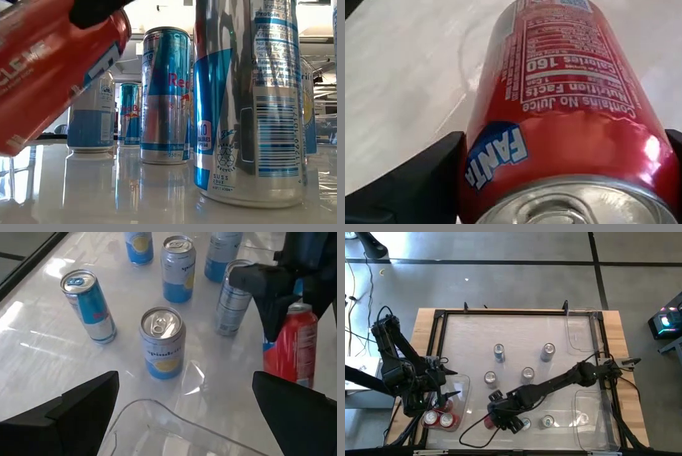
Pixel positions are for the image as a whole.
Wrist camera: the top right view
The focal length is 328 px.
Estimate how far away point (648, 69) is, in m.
0.228
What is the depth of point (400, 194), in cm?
6.5
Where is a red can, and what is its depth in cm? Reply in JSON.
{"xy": [569, 149], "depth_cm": 6.9}
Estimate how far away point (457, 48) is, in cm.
21.4
